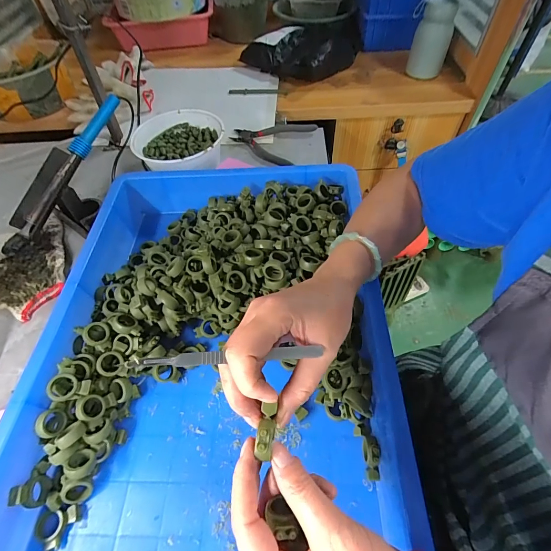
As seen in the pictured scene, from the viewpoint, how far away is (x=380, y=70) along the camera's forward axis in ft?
2.70

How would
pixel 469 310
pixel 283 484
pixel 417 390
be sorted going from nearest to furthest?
pixel 283 484 < pixel 417 390 < pixel 469 310

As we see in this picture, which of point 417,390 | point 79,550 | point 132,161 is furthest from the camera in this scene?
point 132,161

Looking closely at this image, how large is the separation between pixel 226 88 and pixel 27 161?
48.2 cm

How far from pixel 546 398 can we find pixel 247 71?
95.7cm

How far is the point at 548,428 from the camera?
199 millimetres

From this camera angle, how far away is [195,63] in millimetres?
930

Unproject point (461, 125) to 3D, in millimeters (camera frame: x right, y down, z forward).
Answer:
(458, -367, 780)

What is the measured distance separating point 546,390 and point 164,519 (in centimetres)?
34.0

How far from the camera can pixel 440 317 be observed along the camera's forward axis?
122.3 cm

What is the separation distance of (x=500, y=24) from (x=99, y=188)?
2.794ft

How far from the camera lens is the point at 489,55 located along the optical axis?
0.68 metres

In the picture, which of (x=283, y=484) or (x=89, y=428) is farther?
(x=89, y=428)

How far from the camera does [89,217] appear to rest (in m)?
0.51

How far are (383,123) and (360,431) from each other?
71.1cm

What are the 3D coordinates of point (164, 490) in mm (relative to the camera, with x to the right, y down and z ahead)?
(-112, 217, 320)

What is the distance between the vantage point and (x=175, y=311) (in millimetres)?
385

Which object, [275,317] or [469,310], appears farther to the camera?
[469,310]

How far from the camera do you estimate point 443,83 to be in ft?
2.56

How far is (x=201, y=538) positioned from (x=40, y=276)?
42.4 cm

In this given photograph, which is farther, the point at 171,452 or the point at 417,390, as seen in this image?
the point at 417,390

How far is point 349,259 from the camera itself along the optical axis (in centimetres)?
29.5

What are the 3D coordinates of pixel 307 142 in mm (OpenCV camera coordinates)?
(68, -286, 681)
